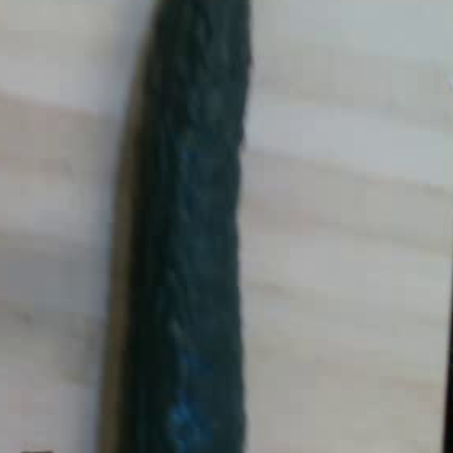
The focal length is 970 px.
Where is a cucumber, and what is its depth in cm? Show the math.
Location: (183, 399)
Opposite edges: (130, 283), (237, 283)
Apparent size = 237 - 130 = 107 px
Real size ≈ 3.3 cm
Depth = focal length * real size / apparent size = 970 * 3.3 / 107 = 29.9 cm
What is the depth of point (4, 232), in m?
0.318
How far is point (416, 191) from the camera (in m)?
0.345
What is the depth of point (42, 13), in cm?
34.1
